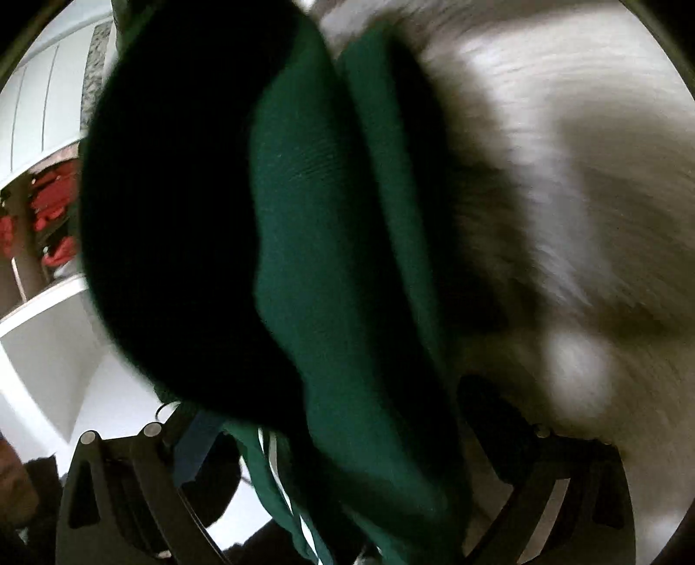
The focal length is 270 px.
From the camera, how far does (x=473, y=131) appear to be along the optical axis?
0.07 meters

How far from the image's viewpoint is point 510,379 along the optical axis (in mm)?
85
